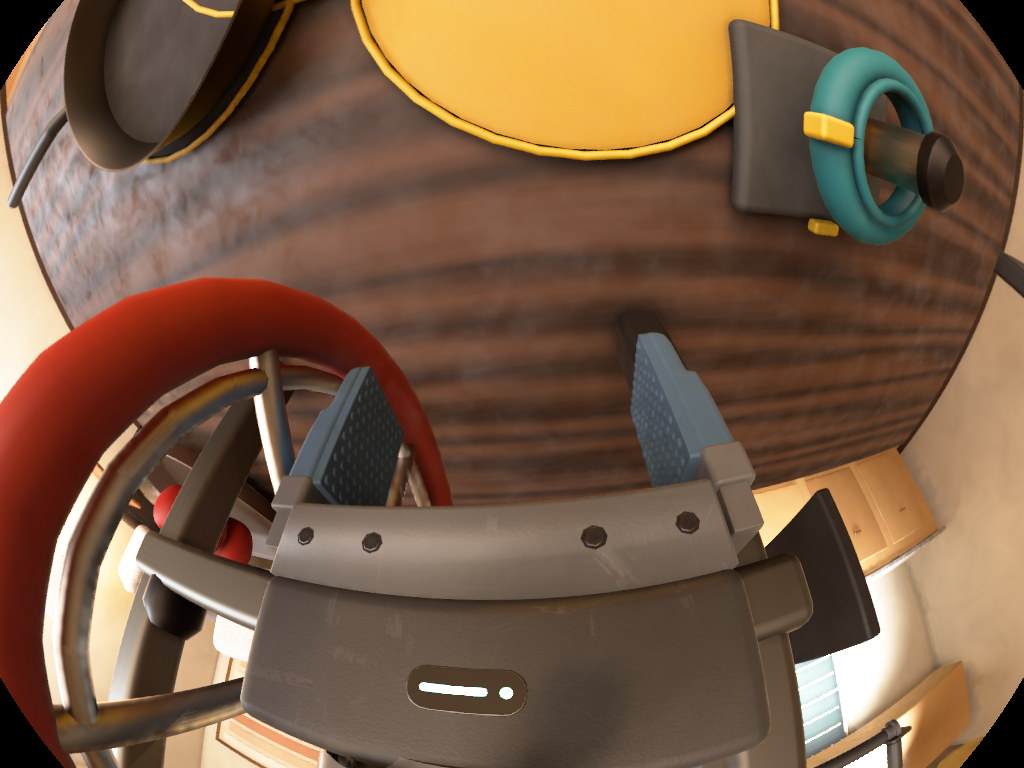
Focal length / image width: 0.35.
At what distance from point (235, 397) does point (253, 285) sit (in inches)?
1.42

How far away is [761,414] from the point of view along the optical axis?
33.8 cm

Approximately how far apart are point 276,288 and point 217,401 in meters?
0.044

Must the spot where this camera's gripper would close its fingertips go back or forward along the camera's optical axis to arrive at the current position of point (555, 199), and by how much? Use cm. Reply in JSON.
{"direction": "forward", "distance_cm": 7.7}

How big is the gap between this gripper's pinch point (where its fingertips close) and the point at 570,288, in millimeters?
148

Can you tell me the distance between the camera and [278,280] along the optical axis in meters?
0.244

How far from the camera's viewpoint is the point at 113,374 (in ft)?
0.129

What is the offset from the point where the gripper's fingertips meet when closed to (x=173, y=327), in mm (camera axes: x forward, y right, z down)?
(-74, -79, -16)

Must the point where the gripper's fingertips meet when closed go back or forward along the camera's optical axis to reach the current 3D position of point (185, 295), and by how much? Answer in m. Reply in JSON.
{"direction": "back", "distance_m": 0.069}

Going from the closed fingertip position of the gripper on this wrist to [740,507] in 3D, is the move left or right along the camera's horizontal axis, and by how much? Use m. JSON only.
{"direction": "right", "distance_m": 0.051}

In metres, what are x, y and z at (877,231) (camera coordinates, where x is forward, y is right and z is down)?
(0.118, 0.220, -0.092)

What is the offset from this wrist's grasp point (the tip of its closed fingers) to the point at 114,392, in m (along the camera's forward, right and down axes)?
(-0.091, -0.080, 0.000)

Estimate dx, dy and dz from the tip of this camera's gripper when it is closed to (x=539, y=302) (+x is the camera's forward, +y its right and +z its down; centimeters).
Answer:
(12.9, 2.3, -6.3)

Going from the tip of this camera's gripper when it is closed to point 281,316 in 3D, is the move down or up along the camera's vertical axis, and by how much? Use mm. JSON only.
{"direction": "up", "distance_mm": 25}

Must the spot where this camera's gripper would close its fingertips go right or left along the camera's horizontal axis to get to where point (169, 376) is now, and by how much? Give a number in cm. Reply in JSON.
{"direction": "left", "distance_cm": 8.1}

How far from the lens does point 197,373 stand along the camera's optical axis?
71 millimetres

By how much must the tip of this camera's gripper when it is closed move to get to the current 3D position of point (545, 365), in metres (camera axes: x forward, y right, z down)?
(0.169, 0.030, -0.018)

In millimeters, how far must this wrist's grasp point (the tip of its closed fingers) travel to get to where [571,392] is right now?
197

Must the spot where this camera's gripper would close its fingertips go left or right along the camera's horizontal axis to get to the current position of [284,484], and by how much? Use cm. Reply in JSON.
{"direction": "left", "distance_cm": 6.2}

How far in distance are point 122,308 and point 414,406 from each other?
176 millimetres
